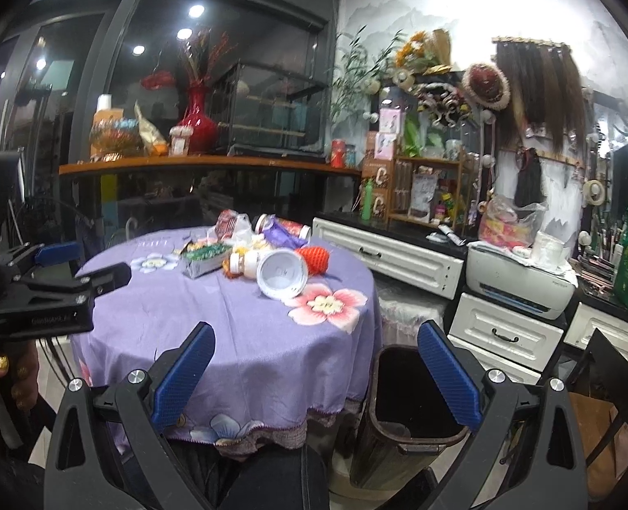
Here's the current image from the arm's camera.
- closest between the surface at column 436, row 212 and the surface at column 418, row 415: The surface at column 418, row 415.
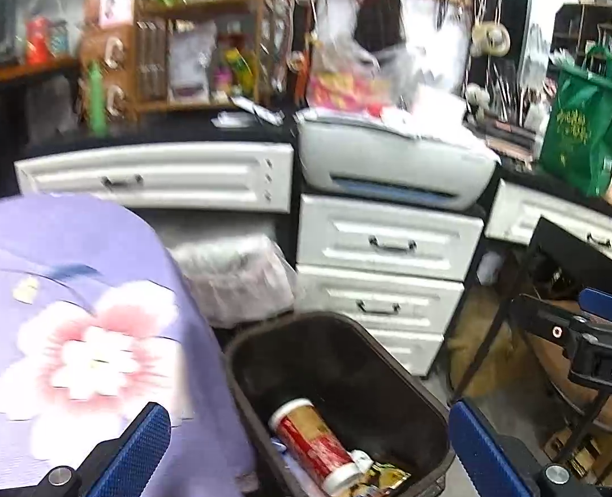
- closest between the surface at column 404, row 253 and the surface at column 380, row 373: The surface at column 380, row 373.
